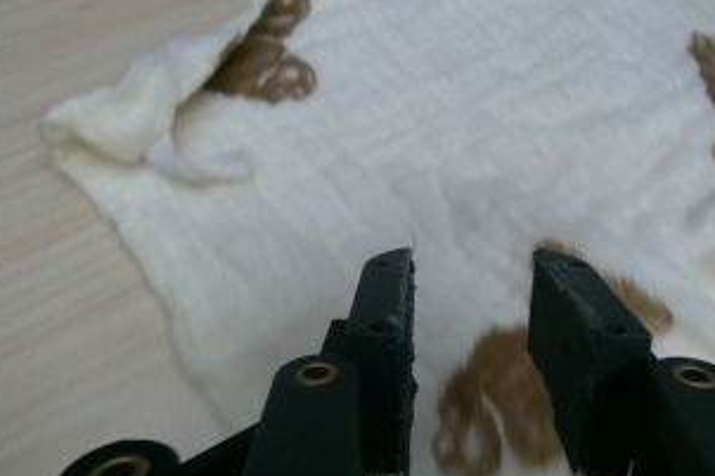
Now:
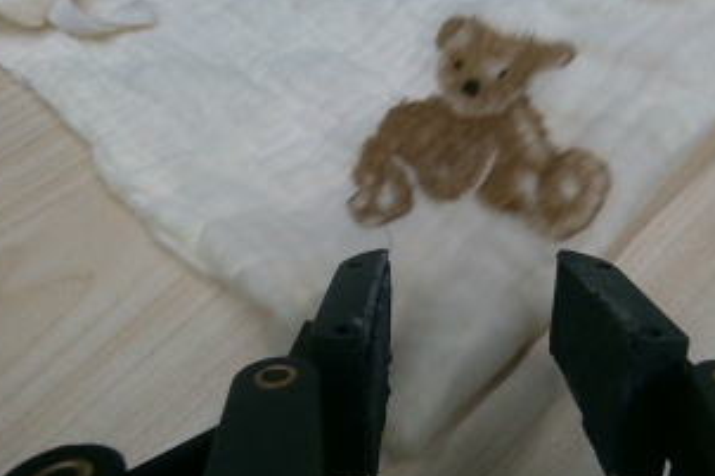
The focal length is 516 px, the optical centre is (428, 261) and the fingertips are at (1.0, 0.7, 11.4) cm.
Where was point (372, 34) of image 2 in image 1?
[464, 236]
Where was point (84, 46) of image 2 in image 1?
[176, 190]
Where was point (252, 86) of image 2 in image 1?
[341, 279]
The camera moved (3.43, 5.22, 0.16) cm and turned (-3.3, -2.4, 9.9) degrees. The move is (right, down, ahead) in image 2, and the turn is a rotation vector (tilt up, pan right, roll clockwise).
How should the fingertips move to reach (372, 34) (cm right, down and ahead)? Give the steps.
In image 1: (464, 236)
Lens distortion: small
With the camera's turn undone = (464, 236) rotated by (3.3, 2.4, -9.9) degrees = (478, 198)
Parallax in y = 198 - 34 = 164 px
Pixels from centre = 198 - 261 = -63 px
Depth = (focal length × move down - pixels from centre × move ahead) / parallax = (516 × 5.22 - (-63) × 0.16) / 164 = (2693.52 - (-10.08)) / 164 = 2703.6 / 164 = 16.5 cm
Right of the camera = (x - centre x) × depth / focal length = (372 - 428) × 16.5 / 516 = -1.8 cm
Down from the camera = (y - centre y) × depth / focal length = (34 - 261) × 16.5 / 516 = -7.3 cm
Offset = (right, down, depth) - fingertips = (-1.8, -7.3, 16.5) - (1.0, 0.7, 11.4) = (-2.8, -8.0, 5.1) cm
If I closed now, would that point be between the fingertips? no
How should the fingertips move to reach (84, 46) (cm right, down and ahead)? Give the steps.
In image 1: (176, 190)
Lens distortion: small
With the camera's turn undone = (176, 190) rotated by (3.3, 2.4, -9.9) degrees = (190, 203)
Parallax in y = 203 - 46 = 157 px
Pixels from centre = 203 - 261 = -58 px
Depth = (focal length × move down - pixels from centre × move ahead) / parallax = (516 × 5.22 - (-58) × 0.16) / 157 = (2693.52 - (-9.28)) / 157 = 2702.8 / 157 = 17.2 cm
Right of the camera ≈ -11.6 cm
Down from the camera ≈ -7.3 cm
Offset = (right, down, depth) - fingertips = (-11.6, -7.3, 17.2) - (1.0, 0.7, 11.4) = (-12.6, -8.0, 5.8) cm
If I closed now, would that point be between the fingertips? no
